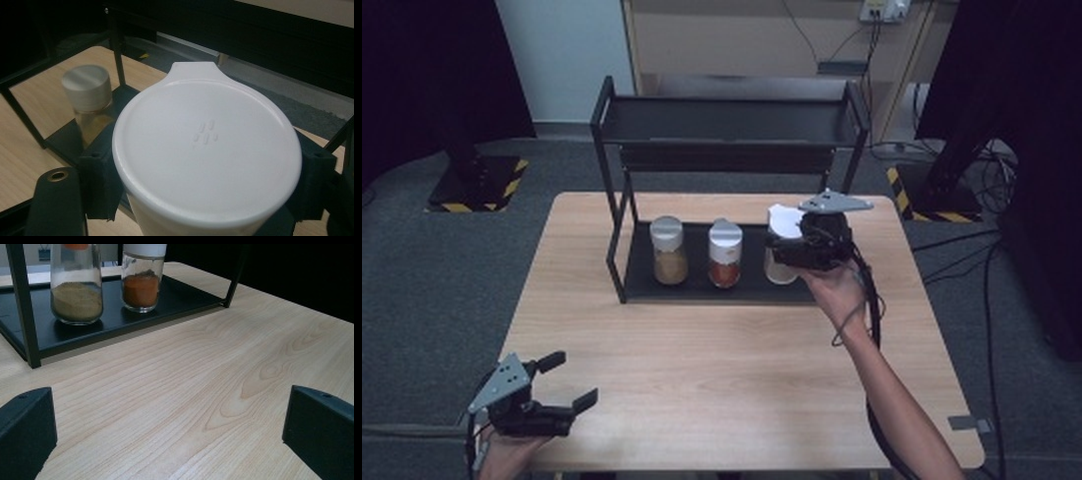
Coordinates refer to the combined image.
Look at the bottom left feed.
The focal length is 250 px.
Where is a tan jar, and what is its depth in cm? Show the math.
Location: (76, 283)
Edge pixels: (51, 284), (101, 284)
Size in pixels = 101 - 51 = 50 px
True size ≈ 6.8 cm
Distance = focal length * true size / size in pixels = 250 * 6.8 / 50 = 34.0 cm
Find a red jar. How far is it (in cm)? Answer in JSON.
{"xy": [142, 279], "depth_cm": 40.2}
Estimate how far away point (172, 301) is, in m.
0.500
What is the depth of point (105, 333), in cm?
36.3
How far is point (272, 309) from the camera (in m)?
0.585
